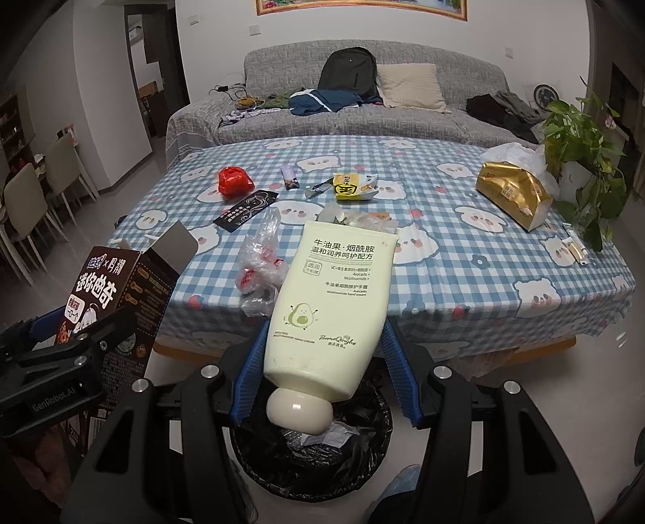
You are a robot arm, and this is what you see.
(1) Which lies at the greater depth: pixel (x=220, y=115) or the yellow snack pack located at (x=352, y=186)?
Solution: pixel (x=220, y=115)
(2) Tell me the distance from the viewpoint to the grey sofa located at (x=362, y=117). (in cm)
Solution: 102.2
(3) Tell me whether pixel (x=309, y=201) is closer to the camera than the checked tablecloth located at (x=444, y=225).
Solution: no
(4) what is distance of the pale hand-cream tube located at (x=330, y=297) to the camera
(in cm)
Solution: 12.2
